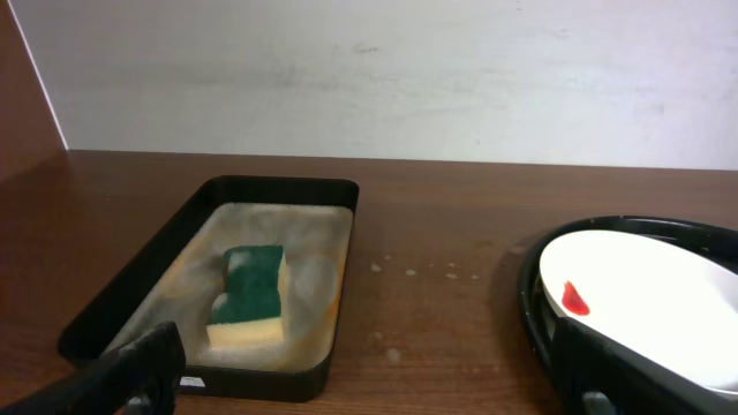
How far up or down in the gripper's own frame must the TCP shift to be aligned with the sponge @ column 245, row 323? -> In the gripper's frame, the vertical correction needed to align with the sponge @ column 245, row 323 is 12.9 cm down.
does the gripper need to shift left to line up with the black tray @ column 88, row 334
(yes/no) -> Yes.
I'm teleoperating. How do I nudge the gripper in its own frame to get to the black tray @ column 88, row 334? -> It's 20.4 cm to the left, 12.9 cm down and 13.0 cm forward.
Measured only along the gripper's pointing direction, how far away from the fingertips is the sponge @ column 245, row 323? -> Roughly 14.3 cm ahead of the tips.
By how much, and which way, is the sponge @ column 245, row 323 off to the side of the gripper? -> Should be 9.3 cm to the left.
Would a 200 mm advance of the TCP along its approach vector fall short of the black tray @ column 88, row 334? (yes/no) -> No.
